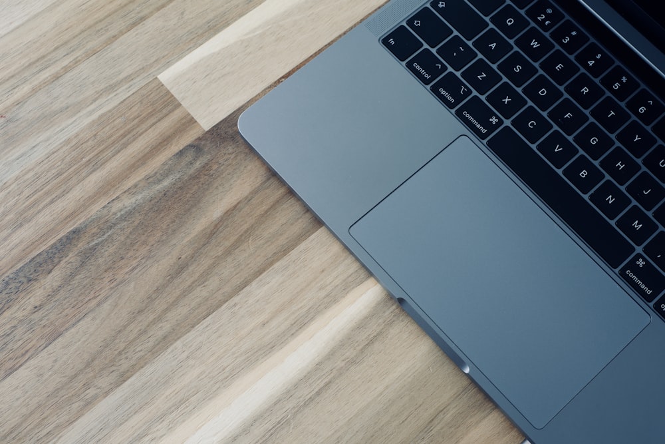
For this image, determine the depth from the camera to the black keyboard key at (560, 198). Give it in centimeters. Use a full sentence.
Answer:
The black keyboard key at (560, 198) appears at a camera distance of 47.4cm.
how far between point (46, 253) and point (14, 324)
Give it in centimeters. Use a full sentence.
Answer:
The 3D distance between point (46, 253) and point (14, 324) comes to 3.9cm.
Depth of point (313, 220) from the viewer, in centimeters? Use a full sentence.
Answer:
The z-distance from the camera to point (313, 220) is 49.0cm.
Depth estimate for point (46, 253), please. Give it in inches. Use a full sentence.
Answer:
Along the camera's viewing axis, point (46, 253) is 18.9in out.
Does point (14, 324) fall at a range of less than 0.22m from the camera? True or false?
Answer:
false
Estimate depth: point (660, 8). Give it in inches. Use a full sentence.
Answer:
Point (660, 8) is at a depth of 18.3in.
